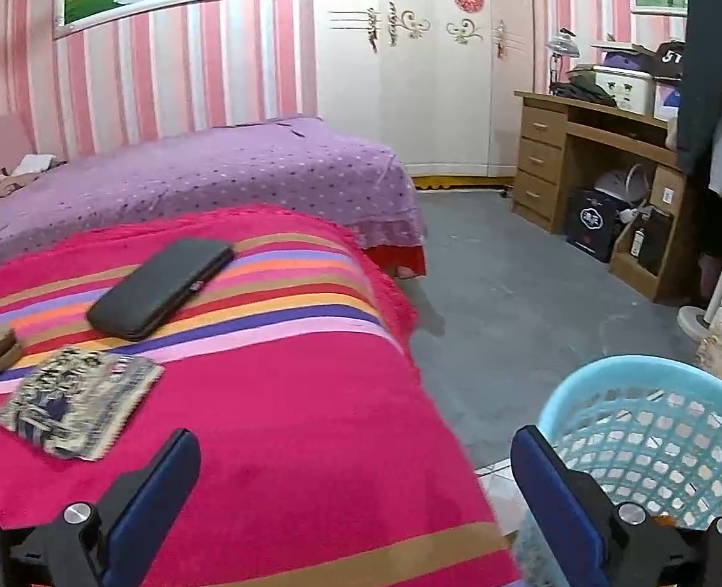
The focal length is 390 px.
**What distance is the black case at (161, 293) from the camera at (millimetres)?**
It's 308 millimetres away.

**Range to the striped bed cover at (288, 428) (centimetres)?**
Close to 20.3 centimetres.

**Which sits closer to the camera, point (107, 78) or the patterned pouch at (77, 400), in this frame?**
The patterned pouch at (77, 400) is closer.

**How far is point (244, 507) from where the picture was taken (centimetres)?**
Approximately 15.8 centimetres.

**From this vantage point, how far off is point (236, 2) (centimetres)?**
Its depth is about 217.1 centimetres.

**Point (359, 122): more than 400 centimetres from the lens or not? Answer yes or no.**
No.

